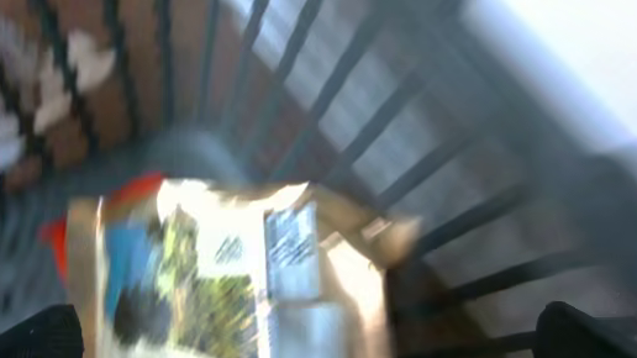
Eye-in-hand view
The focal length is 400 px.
[request] What's the distance from my viewpoint to the surface at (131,317)? A rough figure will do.
[reply] 221 millimeters.
[request] What's the distance from my viewpoint to the surface at (405,233)? A rough figure will do.
[reply] 249 millimeters.
[request] What's the distance from my viewpoint to the surface at (415,236)? A rough figure will do.
[reply] 249 millimeters.
[request] What's the distance from my viewpoint to the surface at (442,69)? A rough figure will do.
[reply] 195 millimeters.
